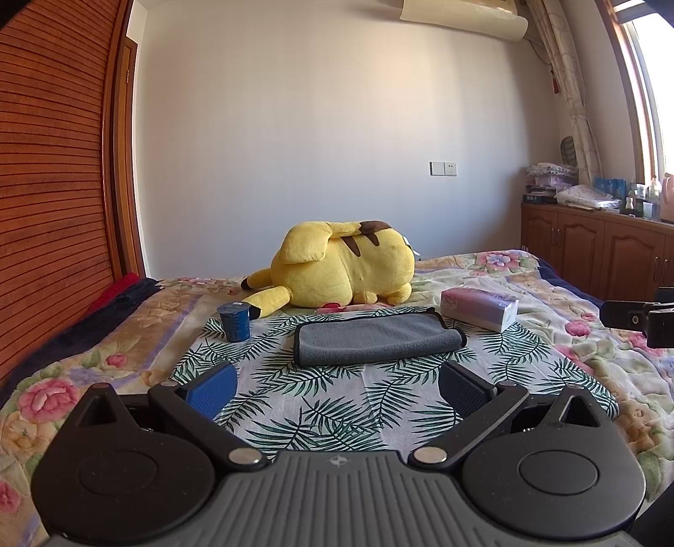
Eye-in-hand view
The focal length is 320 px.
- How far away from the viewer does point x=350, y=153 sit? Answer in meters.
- Approximately 1.67 m
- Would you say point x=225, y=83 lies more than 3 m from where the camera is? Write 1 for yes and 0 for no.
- 0
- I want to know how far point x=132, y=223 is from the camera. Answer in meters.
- Approximately 1.58 m
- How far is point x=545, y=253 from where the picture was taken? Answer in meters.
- Approximately 1.60 m
